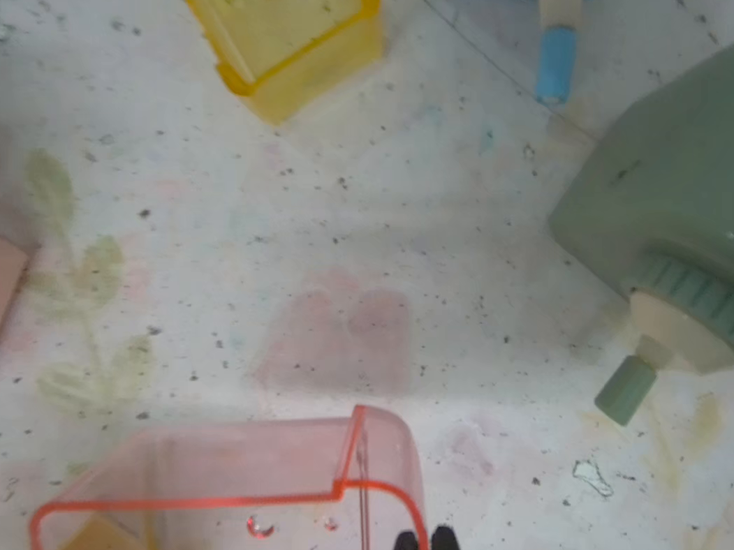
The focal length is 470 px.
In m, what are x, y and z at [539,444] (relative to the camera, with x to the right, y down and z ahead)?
(0.065, 0.059, 0.168)

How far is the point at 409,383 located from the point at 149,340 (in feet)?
0.302

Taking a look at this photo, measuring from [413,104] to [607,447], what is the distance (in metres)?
0.137

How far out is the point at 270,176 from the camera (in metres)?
0.166

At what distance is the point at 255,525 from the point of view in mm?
175

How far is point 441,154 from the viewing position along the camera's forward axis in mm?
163

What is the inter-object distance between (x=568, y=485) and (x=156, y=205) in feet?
0.576

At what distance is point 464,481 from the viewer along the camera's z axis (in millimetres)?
170

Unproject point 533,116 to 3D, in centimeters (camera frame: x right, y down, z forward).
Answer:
(5.9, -5.2, 16.0)

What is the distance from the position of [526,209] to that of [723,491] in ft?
0.423

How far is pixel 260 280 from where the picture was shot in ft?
0.554

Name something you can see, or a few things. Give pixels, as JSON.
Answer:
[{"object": "clear pink tray", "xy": [227, 532]}]

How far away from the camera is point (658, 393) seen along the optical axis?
0.539ft

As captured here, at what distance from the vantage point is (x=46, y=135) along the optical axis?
0.169m

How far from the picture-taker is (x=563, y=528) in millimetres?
169
